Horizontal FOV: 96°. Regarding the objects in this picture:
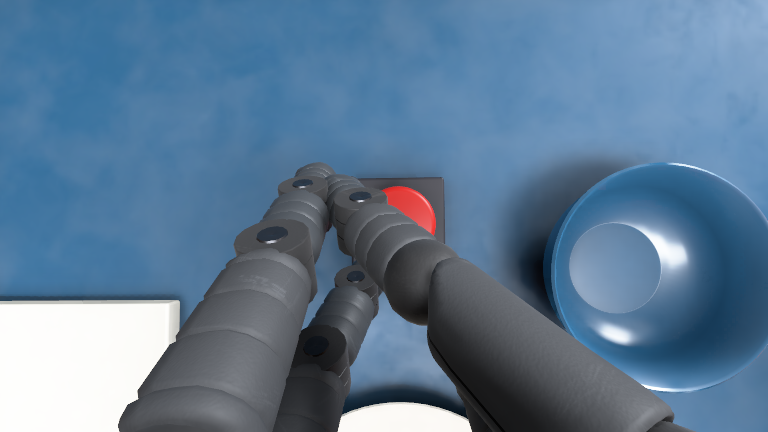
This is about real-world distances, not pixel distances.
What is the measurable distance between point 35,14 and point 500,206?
363mm

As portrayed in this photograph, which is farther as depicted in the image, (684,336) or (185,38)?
(185,38)

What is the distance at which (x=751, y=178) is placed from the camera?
23.0 centimetres

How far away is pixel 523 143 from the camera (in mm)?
236

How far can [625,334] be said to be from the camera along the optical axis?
0.21 metres

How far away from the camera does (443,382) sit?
229 mm

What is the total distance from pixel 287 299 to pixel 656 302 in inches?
9.80

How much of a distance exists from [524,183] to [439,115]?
2.93 inches

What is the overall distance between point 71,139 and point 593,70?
1.215 ft

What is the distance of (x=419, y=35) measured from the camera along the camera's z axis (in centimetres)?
24.2

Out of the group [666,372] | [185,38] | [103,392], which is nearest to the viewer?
[666,372]

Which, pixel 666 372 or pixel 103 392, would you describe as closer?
pixel 666 372

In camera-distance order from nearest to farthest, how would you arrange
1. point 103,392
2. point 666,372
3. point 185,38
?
1. point 666,372
2. point 103,392
3. point 185,38

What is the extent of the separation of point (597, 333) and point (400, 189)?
151 millimetres

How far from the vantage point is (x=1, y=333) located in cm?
22.6

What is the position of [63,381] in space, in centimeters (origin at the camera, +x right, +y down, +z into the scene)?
(-20.8, 10.7, 22.3)

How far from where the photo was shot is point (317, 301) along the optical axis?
0.770 ft

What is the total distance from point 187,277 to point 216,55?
0.16 meters

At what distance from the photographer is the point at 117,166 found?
0.24m

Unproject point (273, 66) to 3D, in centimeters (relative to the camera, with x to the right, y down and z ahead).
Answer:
(-7.8, -10.6, 24.4)

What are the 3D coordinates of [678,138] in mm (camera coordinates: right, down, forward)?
(199, -52, 233)

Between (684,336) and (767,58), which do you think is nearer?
(684,336)

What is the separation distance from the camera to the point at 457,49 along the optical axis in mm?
241
